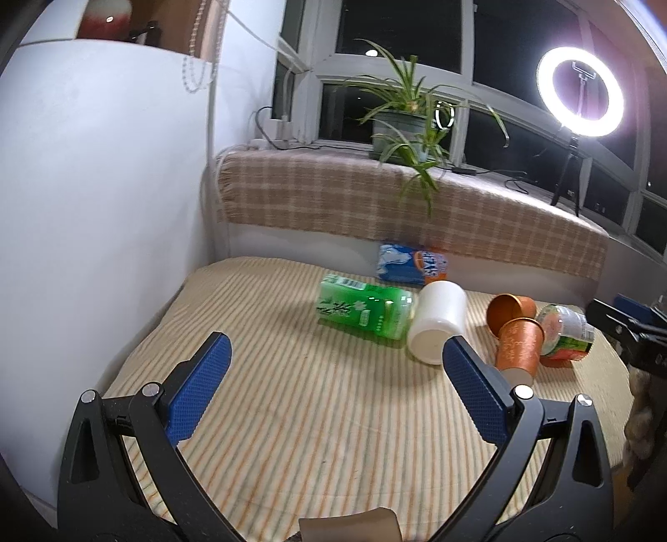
is the camera less than 0.8 m away from the point at 159,223
=> Yes.
Can you tell me which is farther away, the point at 287,234 or the point at 152,400?
=> The point at 287,234.
Check which of the point at 502,391 and the point at 460,387 is farther from the camera.
=> The point at 460,387.
Quick one: depth of the point at 349,361 in m?
=> Approx. 0.289 m.
How far is the point at 482,411 from where the picture was taken in m?
=> Approx. 0.068 m.
